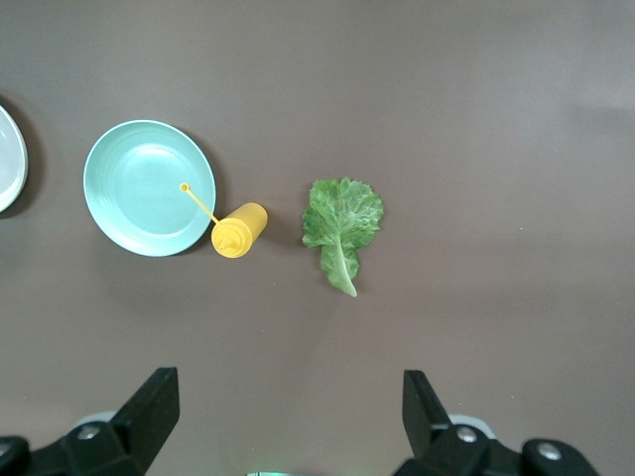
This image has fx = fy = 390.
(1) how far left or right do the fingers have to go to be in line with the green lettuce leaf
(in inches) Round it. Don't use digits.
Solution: Right two inches
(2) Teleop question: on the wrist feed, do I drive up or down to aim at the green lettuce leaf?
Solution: Up
